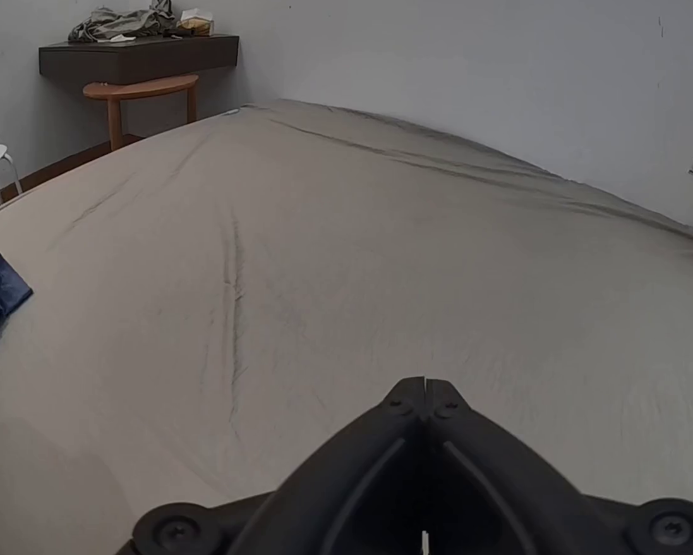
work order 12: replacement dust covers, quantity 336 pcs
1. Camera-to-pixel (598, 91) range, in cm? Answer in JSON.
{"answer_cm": 87.8}
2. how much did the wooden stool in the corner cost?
i can't tell the stool's price from a photo.
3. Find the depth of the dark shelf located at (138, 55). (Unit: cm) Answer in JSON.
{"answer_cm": 96.5}
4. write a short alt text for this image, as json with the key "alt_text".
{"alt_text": "a black gripper over a wide, wrinkled grey-beige surface, with furniture in the far corner by pale walls"}
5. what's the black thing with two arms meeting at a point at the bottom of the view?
a robot gripper
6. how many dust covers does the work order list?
the work order lists 336 pcs of dust covers.
